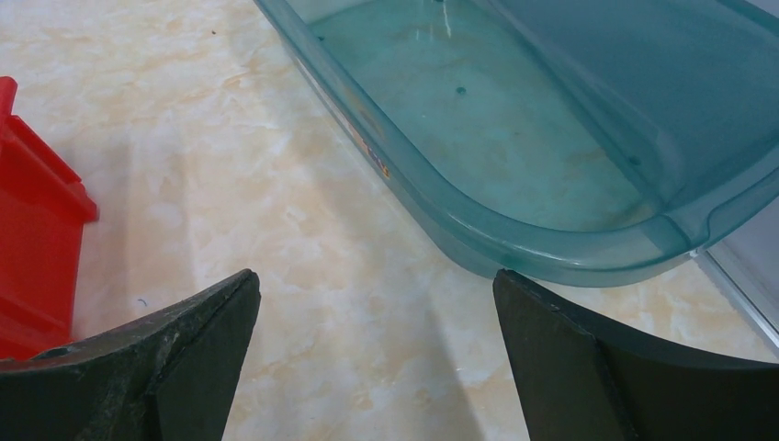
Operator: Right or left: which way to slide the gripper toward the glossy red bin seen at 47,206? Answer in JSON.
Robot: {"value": "left"}
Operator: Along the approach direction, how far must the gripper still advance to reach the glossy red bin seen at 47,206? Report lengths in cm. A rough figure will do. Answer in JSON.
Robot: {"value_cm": 6}
